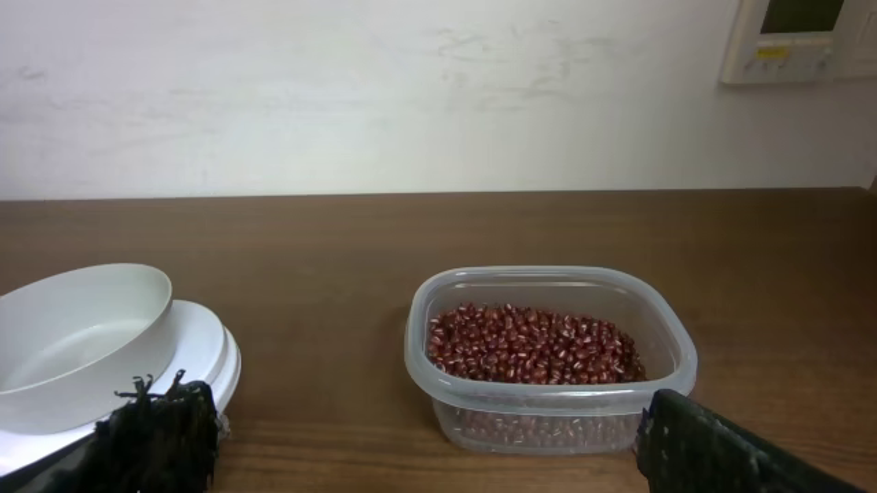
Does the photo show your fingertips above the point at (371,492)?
Yes.

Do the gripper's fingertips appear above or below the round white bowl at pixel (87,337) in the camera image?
Below.

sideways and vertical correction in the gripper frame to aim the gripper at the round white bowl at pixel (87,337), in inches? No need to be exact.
Left: 10 inches and down: 5 inches.

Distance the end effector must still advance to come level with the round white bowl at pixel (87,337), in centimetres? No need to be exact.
18 centimetres.

